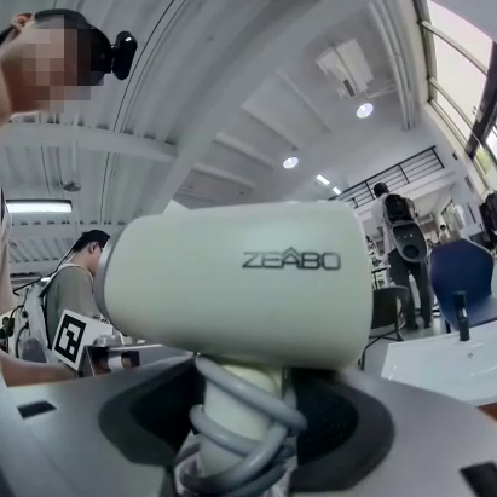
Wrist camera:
The barrel seen at (x=240, y=277): how wide? Report lengths in inches. Write numbers in words.

Three inches.

